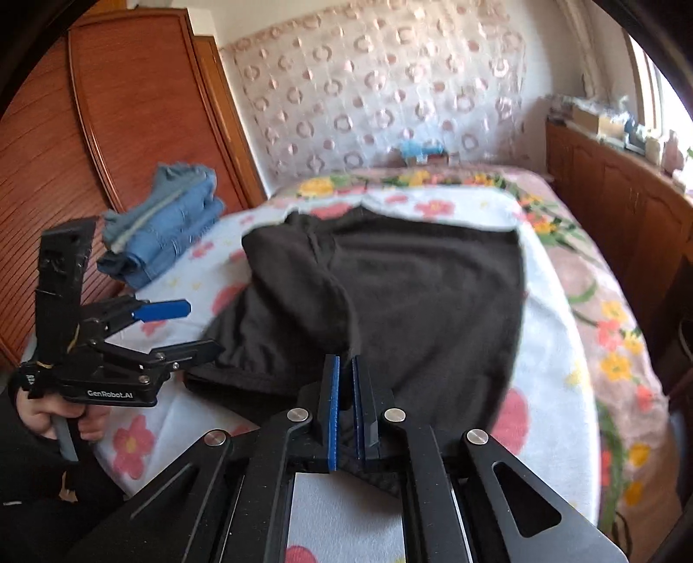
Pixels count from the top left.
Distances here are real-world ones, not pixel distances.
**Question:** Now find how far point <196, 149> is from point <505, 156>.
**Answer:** 219 centimeters

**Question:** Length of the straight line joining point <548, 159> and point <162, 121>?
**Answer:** 254 centimeters

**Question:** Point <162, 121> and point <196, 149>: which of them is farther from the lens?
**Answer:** point <196, 149>

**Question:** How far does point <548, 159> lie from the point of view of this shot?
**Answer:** 146 centimeters

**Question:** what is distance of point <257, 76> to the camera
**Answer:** 168 centimeters

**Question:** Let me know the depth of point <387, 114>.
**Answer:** 178 centimeters

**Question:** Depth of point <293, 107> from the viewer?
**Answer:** 187 centimeters

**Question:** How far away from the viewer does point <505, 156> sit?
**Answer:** 169 centimeters

